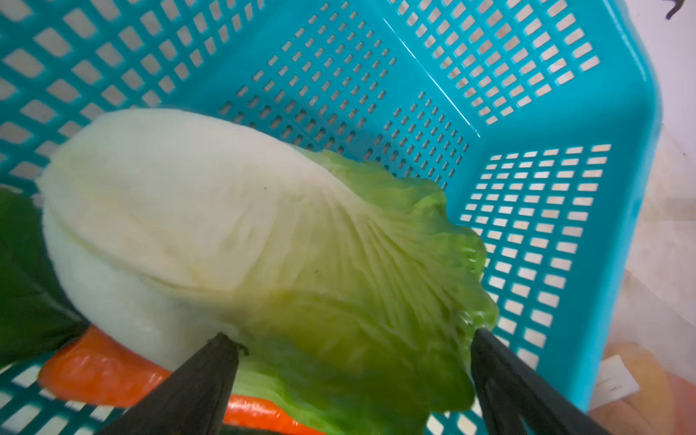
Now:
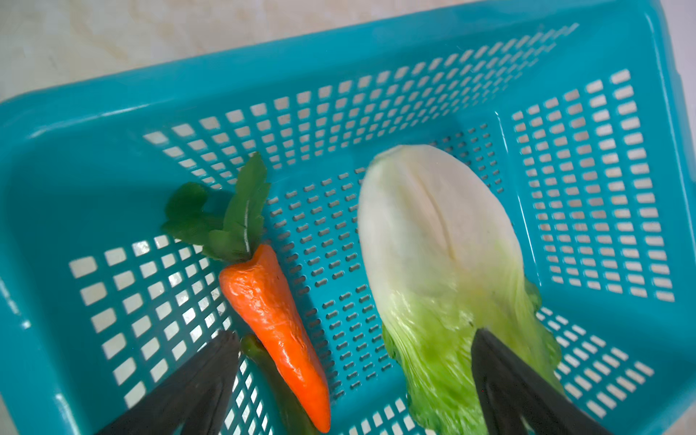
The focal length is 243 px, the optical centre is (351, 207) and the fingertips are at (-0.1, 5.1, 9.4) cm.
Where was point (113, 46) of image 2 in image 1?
out of view
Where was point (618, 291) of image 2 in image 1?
[547, 91]
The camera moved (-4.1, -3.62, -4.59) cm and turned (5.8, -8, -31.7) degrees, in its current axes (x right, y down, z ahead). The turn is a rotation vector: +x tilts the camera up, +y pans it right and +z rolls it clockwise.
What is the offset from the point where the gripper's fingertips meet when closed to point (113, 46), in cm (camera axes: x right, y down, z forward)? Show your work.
Same point in image 1: out of view, so can't triangulate
Depth by eye ≈ 16.6 cm
Right of the camera ≈ -16.4 cm
Down from the camera ≈ -10.2 cm
Offset = (right, down, depth) - fingertips = (-16.4, -10.2, 16.6) - (-0.1, 5.1, 9.4) = (-16.3, -15.3, 7.2) cm
Between the fingers? no
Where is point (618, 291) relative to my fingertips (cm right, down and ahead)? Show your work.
Same point in image 1: (547, 91)
Lens distortion: small, but non-square pixels can throw off triangulation
Depth by eye ≈ 20.6 cm
Right of the camera ≈ 22.6 cm
Down from the camera ≈ 6.8 cm
Offset = (right, down, depth) - fingertips = (22.6, 6.8, 20.6) - (-0.1, 5.1, 9.4) = (22.7, 1.7, 11.2) cm
Between the fingers? no
